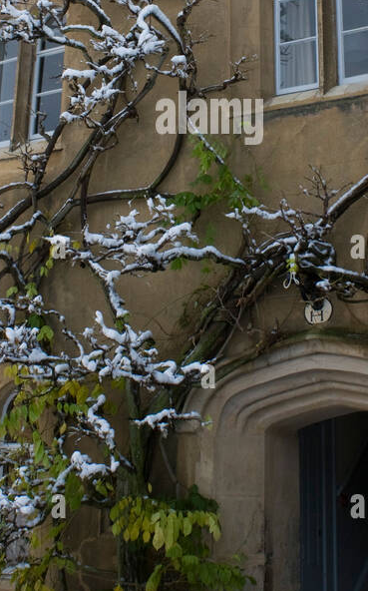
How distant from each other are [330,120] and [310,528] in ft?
11.4

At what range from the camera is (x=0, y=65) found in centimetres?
867

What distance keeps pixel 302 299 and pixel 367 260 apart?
1.73 feet

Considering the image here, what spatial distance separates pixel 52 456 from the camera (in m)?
6.26

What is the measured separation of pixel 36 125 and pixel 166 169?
156cm

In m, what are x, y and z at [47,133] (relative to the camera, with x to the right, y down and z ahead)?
(-1.00, -1.19, 7.68)

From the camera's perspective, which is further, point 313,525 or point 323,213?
point 313,525

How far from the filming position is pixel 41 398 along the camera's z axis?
6371 mm

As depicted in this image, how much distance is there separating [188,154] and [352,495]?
11.5 ft

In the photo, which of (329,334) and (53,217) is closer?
(329,334)

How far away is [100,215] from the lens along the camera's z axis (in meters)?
7.43

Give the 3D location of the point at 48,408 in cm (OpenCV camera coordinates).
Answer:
(-91, 75, 724)

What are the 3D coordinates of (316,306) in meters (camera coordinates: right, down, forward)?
(0.79, 0.07, 6.36)

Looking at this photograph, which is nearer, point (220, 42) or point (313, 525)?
point (220, 42)

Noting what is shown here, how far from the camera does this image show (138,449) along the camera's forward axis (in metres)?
6.56

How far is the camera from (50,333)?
6.58 m

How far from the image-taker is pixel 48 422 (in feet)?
24.0

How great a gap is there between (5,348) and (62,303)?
4.53 feet

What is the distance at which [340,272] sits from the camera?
602 cm

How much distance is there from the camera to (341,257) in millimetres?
6401

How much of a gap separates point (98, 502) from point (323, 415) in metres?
1.50
